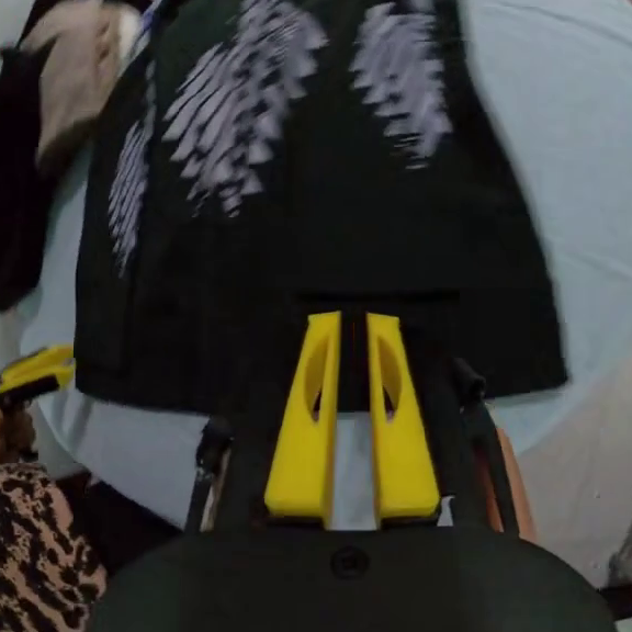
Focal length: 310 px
What's the straight distance from the surface at (x=480, y=170) over to the surface at (x=461, y=120) in centimetres? Just the number.

4.3

Does the gap between the lens and the surface at (x=480, y=170) exceed 30 centimetres? True or false?

False

Would the surface at (x=489, y=144) be more than 10 centimetres from the camera in this shot? True or false?

True

The surface at (x=465, y=133) is how far from the camera in centimetres? Just the number.

17.3

What's the camera depth reading for the surface at (x=484, y=150) in centimetres? Just the number.

16.9

